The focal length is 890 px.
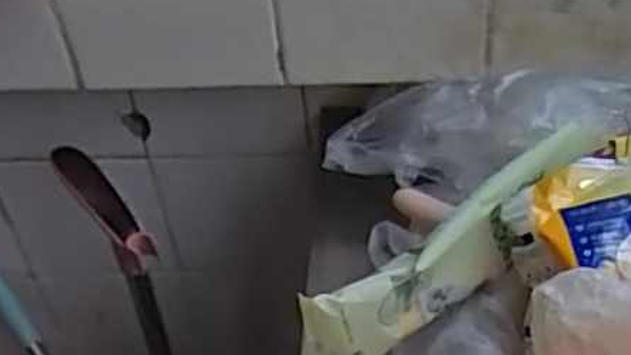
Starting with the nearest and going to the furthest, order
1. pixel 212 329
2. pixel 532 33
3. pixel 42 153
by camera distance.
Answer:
pixel 532 33, pixel 42 153, pixel 212 329

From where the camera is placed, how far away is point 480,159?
646 millimetres

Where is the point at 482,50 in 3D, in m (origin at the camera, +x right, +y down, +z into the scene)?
(0.125, -0.094, 0.661)

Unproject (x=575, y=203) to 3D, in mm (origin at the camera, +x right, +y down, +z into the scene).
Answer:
(166, 16, 553)

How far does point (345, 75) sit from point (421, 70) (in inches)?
2.24

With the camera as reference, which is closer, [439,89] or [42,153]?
[439,89]

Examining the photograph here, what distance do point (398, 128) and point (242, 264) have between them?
0.336m

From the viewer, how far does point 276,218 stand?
904 mm

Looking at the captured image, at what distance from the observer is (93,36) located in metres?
0.676

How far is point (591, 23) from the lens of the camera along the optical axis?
0.645m

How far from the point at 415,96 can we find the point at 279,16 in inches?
4.59

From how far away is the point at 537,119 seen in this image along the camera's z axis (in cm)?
62.1

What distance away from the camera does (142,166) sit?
87.9 cm

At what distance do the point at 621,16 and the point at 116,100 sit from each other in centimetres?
44.6

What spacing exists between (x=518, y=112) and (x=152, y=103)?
1.171 feet

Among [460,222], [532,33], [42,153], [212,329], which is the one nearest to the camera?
[460,222]

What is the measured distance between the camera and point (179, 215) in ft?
2.985

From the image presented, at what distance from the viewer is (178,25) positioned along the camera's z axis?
2.163 ft

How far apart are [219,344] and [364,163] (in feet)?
1.293

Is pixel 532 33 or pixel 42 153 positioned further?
pixel 42 153

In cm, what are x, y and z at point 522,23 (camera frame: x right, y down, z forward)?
(15.2, -11.3, 64.6)

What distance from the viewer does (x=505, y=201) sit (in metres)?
0.564
